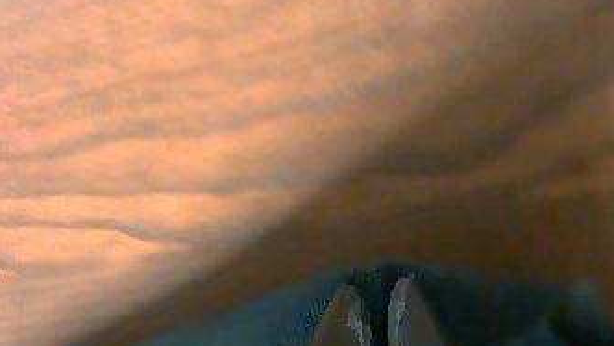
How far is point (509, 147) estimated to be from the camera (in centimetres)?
20.4

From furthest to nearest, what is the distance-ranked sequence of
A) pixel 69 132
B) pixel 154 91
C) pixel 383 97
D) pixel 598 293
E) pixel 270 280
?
pixel 69 132 > pixel 154 91 > pixel 270 280 > pixel 383 97 > pixel 598 293

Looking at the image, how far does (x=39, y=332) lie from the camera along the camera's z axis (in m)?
0.300

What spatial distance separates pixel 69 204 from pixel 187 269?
72 mm

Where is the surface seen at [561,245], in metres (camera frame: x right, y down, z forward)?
(0.086, 0.024, 0.196)

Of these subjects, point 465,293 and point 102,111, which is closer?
point 465,293

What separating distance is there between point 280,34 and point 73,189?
12.5 cm

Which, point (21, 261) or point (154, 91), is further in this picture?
point (21, 261)

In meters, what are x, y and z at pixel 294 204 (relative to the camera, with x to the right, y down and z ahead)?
(-0.004, 0.012, 0.241)

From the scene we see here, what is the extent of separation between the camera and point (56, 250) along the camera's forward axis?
297mm

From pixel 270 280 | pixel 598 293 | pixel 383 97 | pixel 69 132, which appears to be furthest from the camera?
pixel 69 132

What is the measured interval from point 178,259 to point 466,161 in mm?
130

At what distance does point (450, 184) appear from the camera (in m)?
0.213

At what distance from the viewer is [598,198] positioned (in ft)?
0.626

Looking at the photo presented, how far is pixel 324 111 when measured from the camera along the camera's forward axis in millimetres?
235

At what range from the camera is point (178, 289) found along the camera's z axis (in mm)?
266

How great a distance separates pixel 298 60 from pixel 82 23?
0.117m

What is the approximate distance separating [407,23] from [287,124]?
0.063m

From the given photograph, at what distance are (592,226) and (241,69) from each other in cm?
14.9

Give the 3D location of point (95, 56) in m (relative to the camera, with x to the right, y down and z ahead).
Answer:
(-0.097, -0.055, 0.287)

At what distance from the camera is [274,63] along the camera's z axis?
245 mm

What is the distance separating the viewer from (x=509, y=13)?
0.203 m
